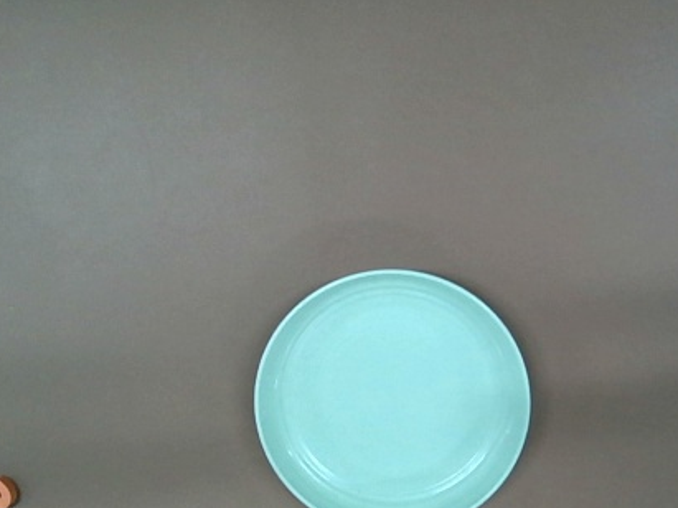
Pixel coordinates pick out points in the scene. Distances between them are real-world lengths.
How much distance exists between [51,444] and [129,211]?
19.5 cm

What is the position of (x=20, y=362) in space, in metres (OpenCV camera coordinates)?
(-0.243, 0.084, 0.513)

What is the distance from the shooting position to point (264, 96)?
18.61 inches

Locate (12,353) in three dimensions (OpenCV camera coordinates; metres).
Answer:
(-0.249, 0.078, 0.514)

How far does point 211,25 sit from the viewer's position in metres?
0.47

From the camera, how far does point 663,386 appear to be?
1.453 ft

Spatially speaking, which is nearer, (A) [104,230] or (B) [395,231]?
(B) [395,231]

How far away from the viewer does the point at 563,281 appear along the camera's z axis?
0.45 meters

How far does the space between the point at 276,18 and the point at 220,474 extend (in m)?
0.34

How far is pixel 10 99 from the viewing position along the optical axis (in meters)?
0.50

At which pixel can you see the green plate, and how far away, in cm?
(393, 401), 47.1 cm

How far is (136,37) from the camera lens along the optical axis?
19.02 inches

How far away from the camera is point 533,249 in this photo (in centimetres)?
45.2

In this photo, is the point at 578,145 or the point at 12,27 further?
the point at 12,27

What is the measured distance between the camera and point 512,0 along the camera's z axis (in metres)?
0.44

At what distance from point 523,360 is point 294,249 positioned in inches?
7.39

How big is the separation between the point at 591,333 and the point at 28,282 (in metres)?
0.42
